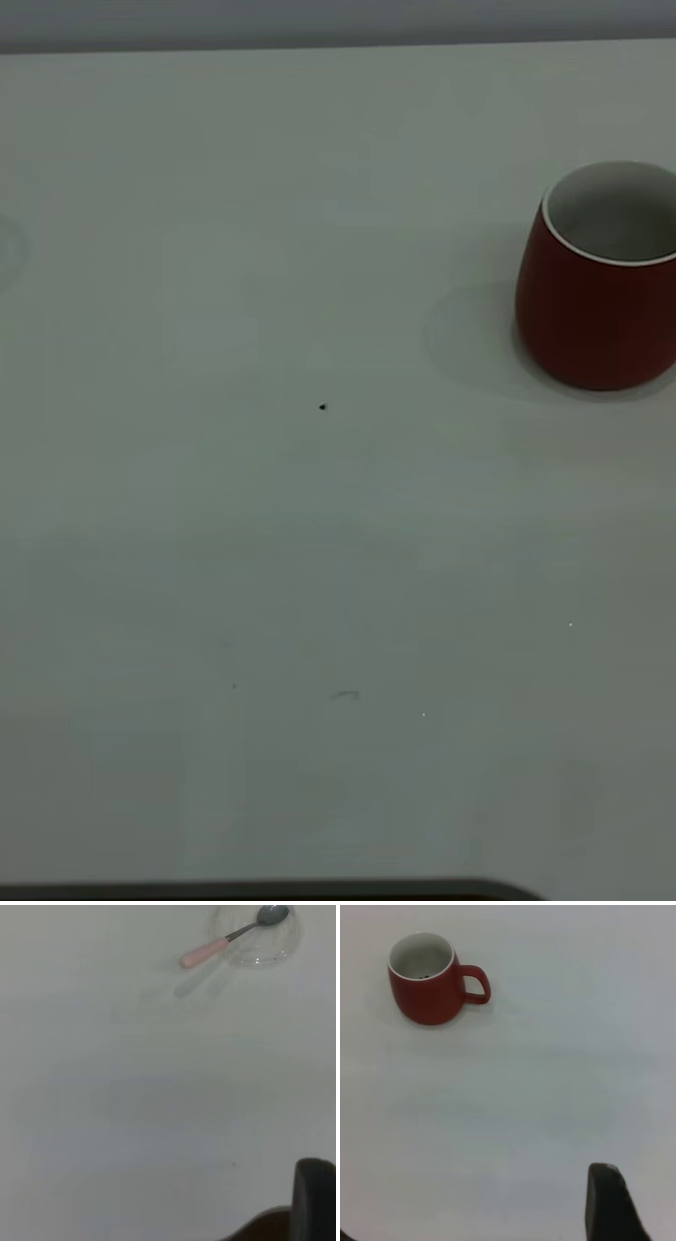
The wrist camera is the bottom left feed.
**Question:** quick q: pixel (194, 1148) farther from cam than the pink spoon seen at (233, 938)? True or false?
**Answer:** false

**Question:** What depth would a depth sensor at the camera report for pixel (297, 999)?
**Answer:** 53.5 cm

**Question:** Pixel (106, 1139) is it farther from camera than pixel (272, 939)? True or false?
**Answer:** false

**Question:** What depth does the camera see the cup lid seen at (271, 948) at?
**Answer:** 55.7 cm

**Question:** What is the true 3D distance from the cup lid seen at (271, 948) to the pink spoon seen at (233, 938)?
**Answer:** 3.8 cm

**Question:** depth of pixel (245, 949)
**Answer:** 55.7 cm

